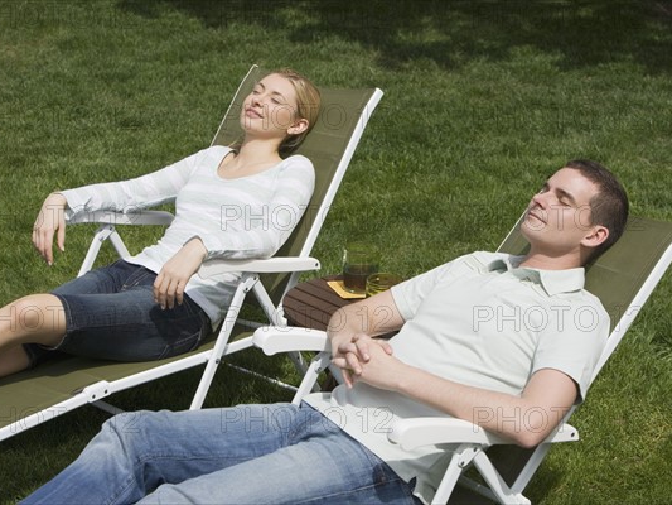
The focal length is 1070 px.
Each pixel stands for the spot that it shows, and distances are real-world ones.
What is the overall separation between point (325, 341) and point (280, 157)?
1.36m

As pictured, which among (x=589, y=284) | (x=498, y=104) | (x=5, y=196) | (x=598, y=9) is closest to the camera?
(x=589, y=284)

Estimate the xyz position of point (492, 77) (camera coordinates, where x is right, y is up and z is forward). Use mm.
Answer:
(1358, 1517, 9263)

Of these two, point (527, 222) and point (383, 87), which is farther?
point (383, 87)

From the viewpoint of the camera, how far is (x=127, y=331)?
3.60 meters

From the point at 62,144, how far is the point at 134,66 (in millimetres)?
1953

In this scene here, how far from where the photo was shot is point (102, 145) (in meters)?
7.67

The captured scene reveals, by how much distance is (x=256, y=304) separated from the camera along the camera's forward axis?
4577 millimetres

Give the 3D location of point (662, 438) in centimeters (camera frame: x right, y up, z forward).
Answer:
(126, -72, 412)

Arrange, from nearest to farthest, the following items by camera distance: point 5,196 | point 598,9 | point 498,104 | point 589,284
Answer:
point 589,284 → point 5,196 → point 498,104 → point 598,9

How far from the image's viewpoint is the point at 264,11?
11.0 metres

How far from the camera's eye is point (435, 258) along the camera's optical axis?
18.7ft

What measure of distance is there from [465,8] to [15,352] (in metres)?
8.52

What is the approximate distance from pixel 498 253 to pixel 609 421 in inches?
42.3

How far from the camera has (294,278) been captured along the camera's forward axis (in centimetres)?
415

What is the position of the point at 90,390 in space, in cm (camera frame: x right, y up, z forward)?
(-77, -43, 333)

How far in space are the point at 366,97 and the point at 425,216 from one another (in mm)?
1917

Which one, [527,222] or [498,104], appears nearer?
[527,222]

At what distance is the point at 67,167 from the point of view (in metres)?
7.14

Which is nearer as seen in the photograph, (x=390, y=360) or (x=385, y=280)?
(x=390, y=360)

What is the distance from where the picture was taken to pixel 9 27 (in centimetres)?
1048

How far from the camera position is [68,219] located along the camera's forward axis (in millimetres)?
4184

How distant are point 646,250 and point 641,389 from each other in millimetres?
1277
